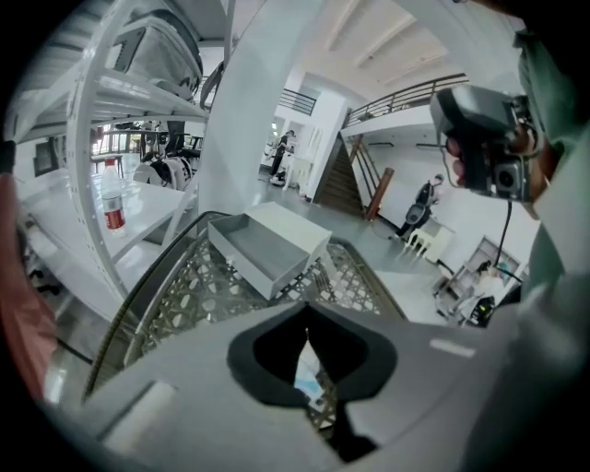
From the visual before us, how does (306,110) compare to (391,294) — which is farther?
(306,110)

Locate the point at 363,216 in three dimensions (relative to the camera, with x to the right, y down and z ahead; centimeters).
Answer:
(157.1, -46.6, 332.3)

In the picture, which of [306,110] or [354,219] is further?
[306,110]

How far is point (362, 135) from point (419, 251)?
4.049 m

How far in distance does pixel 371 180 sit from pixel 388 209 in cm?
114.5

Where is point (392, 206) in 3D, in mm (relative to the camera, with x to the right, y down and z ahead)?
(2730, -833, 3718)

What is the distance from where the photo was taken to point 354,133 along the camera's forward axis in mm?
4068

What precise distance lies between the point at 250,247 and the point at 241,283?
0.111 meters

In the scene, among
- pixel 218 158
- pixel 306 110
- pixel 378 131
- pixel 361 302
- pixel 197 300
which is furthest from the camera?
pixel 306 110

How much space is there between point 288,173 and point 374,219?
259.1 centimetres

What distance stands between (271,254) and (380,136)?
5553mm

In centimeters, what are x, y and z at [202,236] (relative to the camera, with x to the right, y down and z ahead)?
(-28.2, 0.5, 35.0)

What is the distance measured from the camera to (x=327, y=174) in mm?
2623

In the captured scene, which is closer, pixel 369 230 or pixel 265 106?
pixel 265 106

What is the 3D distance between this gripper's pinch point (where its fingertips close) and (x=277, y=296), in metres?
0.202

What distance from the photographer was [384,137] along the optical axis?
3.671 m

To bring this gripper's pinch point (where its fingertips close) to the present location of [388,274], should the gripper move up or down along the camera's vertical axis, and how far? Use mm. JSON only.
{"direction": "down", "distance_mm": 382}

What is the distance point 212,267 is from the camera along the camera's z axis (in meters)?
0.282

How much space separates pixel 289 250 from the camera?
1.181 ft

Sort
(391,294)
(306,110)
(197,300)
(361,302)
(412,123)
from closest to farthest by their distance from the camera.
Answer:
1. (197,300)
2. (361,302)
3. (391,294)
4. (412,123)
5. (306,110)

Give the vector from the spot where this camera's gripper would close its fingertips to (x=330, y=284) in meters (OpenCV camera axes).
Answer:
(0.074, 0.086, 0.262)

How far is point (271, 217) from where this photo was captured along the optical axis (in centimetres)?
41.4

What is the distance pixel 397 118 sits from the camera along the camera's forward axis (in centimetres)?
242.2

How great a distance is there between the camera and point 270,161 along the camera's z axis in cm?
434.6

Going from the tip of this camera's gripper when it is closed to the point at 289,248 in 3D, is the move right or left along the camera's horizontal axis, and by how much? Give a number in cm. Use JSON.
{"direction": "left", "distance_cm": 4.0}

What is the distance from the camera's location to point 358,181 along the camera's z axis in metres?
3.966

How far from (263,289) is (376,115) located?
5654 millimetres
